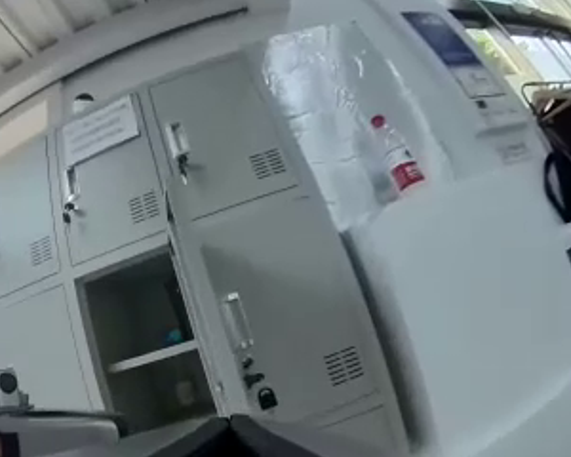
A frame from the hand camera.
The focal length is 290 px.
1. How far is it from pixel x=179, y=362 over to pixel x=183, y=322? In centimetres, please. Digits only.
20
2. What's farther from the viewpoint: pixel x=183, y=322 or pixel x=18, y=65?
pixel x=18, y=65
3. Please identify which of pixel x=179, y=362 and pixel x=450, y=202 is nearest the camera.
pixel x=450, y=202
